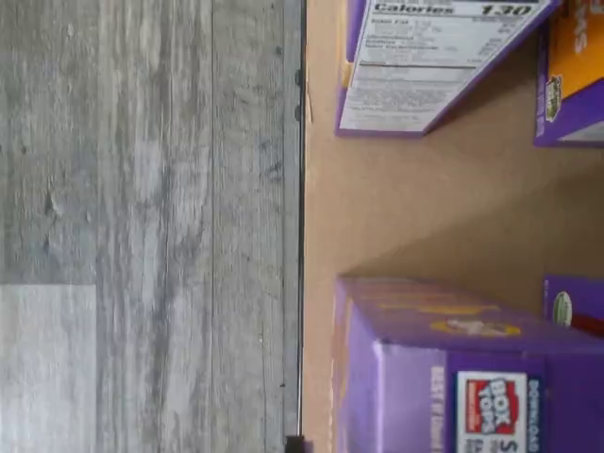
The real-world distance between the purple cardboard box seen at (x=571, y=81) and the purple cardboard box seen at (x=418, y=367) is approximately 204 mm.
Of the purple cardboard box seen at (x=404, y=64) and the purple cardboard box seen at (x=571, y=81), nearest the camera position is the purple cardboard box seen at (x=404, y=64).
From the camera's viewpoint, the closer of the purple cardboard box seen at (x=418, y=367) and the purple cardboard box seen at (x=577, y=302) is the purple cardboard box seen at (x=418, y=367).
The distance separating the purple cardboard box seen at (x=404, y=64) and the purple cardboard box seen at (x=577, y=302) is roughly 150 mm.
